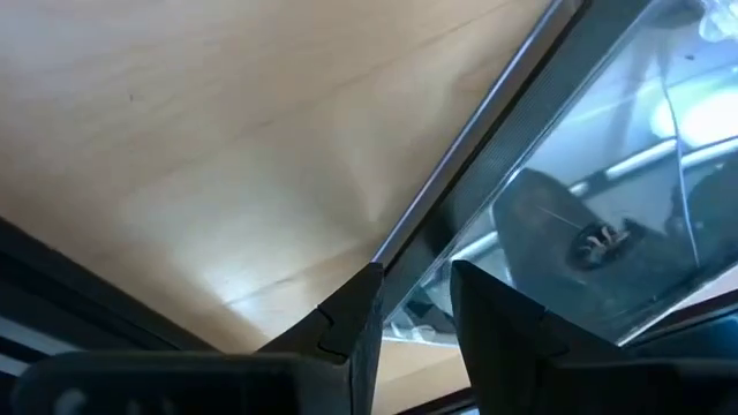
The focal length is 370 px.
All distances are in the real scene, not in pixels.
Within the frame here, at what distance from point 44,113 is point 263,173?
4.0 cm

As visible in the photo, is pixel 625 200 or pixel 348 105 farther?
pixel 625 200

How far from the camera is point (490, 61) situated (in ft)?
0.26

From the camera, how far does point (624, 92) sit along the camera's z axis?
0.09 meters

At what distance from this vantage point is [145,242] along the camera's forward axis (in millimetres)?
92

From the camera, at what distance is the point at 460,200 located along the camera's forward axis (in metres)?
0.10

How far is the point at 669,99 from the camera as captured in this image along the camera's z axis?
9.5cm

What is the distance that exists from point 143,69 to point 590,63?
9.1 cm

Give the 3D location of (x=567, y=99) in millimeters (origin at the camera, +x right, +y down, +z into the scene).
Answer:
(46, -26, 87)

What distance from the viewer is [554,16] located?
7.5 cm

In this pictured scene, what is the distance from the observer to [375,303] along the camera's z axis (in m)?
0.08

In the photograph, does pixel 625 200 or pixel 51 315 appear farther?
pixel 625 200

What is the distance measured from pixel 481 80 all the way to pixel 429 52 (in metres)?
0.01

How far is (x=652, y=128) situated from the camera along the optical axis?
100 millimetres

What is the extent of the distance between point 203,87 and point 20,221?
53mm

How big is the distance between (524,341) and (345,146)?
2.10 inches

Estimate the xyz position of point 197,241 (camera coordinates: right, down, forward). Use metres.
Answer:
(-0.045, 0.008, 0.095)

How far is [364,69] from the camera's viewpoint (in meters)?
0.07

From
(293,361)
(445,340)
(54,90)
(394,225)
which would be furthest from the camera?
(445,340)

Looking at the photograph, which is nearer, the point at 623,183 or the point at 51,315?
the point at 51,315

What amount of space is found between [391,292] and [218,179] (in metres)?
0.06

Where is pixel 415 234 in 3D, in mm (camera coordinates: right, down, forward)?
(13, 7, 110)

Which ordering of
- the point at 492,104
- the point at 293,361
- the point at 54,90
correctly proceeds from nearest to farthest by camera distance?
the point at 293,361, the point at 54,90, the point at 492,104
